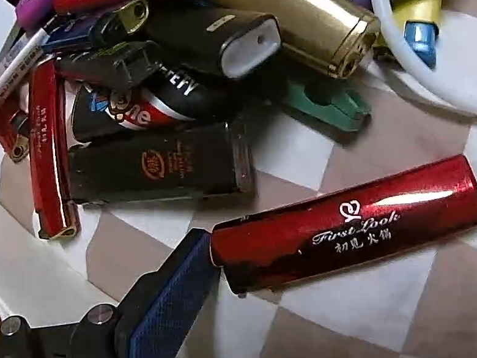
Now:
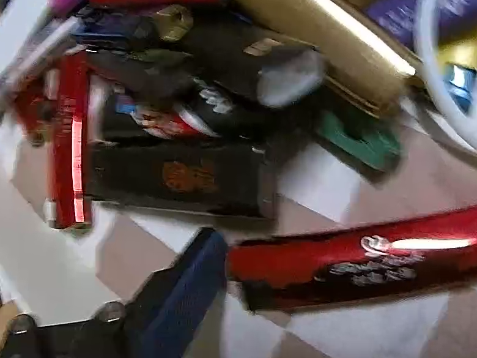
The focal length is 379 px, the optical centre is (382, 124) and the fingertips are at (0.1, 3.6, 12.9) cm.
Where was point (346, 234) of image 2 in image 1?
[324, 202]
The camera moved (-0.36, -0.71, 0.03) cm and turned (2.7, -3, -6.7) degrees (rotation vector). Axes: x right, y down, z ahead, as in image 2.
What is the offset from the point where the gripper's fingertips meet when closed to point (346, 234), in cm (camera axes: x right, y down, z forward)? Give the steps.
In image 1: (324, 202)
Lens distortion: too large to triangulate
Estimated depth ≈ 10.3 cm
Right of the camera = (x - centre x) · depth / focal length = (346 - 382) · 10.3 / 379 = -1.0 cm
Down from the camera = (y - centre y) · depth / focal length = (234 - 124) · 10.3 / 379 = 3.0 cm
Offset = (right, down, depth) - fingertips = (-1.0, 3.0, 10.3) - (0.1, 3.6, 12.9) = (-1.1, -0.6, -2.6) cm
Between the fingers? maybe
